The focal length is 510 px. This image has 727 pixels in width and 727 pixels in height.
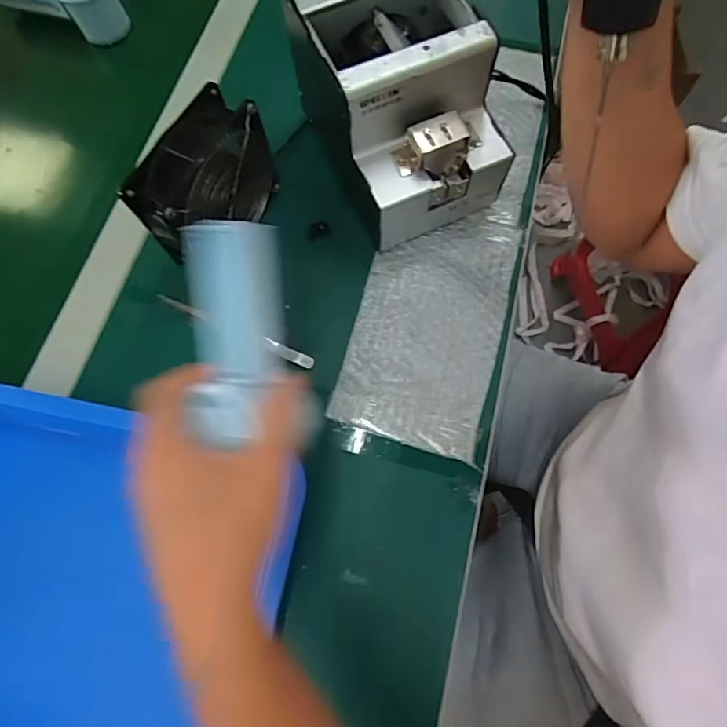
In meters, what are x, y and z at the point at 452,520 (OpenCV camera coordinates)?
(0.070, 0.118, 0.402)

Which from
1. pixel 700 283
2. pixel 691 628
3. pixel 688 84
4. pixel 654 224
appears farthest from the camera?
pixel 688 84

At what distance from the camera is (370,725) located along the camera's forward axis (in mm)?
352

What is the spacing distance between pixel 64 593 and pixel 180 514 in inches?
10.03

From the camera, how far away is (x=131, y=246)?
0.53 meters

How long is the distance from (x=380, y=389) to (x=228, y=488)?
0.632 ft

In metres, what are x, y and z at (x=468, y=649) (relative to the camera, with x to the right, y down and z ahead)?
(0.105, 0.277, 0.525)

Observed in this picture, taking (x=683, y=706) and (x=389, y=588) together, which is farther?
(x=389, y=588)

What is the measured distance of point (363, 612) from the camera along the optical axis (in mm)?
385

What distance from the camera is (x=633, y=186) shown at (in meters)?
0.35

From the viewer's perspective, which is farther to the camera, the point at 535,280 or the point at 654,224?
the point at 535,280

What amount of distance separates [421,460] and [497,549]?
198 mm

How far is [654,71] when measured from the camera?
0.28m

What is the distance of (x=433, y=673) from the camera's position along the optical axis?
0.37 m

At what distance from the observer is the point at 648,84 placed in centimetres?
29.0

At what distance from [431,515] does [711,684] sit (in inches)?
8.24

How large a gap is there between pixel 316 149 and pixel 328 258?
118 millimetres

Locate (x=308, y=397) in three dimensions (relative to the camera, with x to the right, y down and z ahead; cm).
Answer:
(-3.2, 1.8, 30.2)

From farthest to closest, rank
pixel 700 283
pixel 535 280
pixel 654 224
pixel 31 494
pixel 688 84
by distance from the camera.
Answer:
1. pixel 535 280
2. pixel 688 84
3. pixel 31 494
4. pixel 654 224
5. pixel 700 283

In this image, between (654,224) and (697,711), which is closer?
(697,711)

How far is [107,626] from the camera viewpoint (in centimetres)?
42.2

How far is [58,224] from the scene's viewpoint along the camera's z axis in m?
1.28

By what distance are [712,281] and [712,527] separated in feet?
0.51
